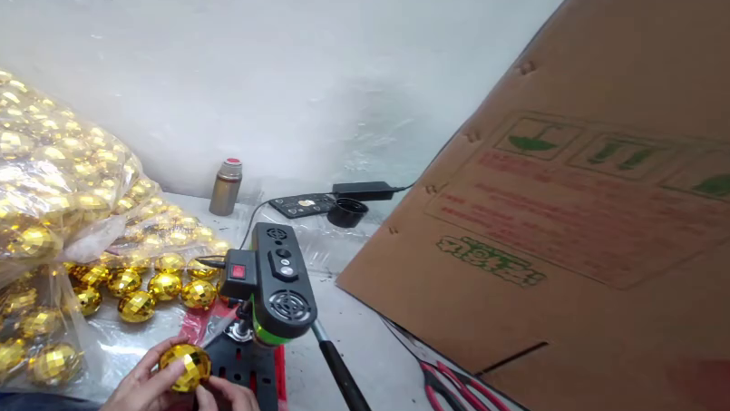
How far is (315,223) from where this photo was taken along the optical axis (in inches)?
22.62

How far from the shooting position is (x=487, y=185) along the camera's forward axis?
461mm

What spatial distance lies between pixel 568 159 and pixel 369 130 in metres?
0.45

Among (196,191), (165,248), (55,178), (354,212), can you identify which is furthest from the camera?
(196,191)

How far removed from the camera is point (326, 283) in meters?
0.61

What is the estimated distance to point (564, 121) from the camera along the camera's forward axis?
1.367 feet

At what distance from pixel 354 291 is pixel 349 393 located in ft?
1.29

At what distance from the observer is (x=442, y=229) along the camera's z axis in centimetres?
50.3

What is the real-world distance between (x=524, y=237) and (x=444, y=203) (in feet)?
0.30

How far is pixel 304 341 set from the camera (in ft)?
1.54

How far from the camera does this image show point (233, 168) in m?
0.60

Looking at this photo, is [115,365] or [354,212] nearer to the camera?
[115,365]

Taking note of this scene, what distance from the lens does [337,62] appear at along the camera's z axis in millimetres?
640

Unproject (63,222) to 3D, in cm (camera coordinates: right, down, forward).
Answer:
(-32.2, 3.0, 21.7)

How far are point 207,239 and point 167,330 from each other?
0.23 meters

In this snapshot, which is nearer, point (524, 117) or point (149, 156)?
point (524, 117)

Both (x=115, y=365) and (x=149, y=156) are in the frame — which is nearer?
(x=115, y=365)

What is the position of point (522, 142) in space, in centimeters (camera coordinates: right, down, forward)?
(15.6, -9.4, 43.5)

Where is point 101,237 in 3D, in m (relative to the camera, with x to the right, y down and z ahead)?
(-0.314, 0.059, 0.266)

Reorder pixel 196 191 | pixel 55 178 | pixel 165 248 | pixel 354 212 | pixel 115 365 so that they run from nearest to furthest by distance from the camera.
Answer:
pixel 55 178
pixel 115 365
pixel 165 248
pixel 354 212
pixel 196 191

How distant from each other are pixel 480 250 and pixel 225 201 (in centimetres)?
48.5

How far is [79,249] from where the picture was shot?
240mm

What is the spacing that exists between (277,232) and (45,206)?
0.27 m
